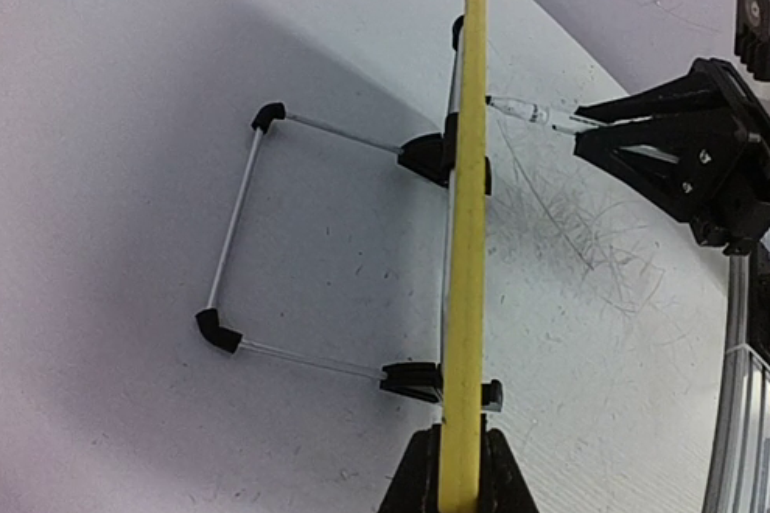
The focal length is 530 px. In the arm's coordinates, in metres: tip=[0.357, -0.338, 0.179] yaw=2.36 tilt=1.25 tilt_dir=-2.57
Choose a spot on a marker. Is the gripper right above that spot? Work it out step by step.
Marker: at (571, 125)
Spot straight below the gripper: (258, 501)
Offset right in the image: about 0.078 m
Offset up in the image: about 0.163 m
Image right, in the arm's axes = (cos(yaw), sin(yaw)) = (cos(2.36), sin(2.36)) = (-0.710, 0.704)
Image up, in the arm's axes = (-sin(yaw), cos(yaw)) = (-0.704, -0.710)
Move = offset right * image right + offset up * image up = 0.078 * (-0.710, 0.704) + 0.163 * (-0.704, -0.710) = (-0.170, -0.061) m
Target = tip + move = (0.357, -0.338) + (-0.170, -0.061) = (0.187, -0.399) m
Distance to move = sqrt((-0.170)^2 + (-0.061)^2) = 0.181 m
Lined up (within 0.02 m)? 0.181 >= 0.02, so no
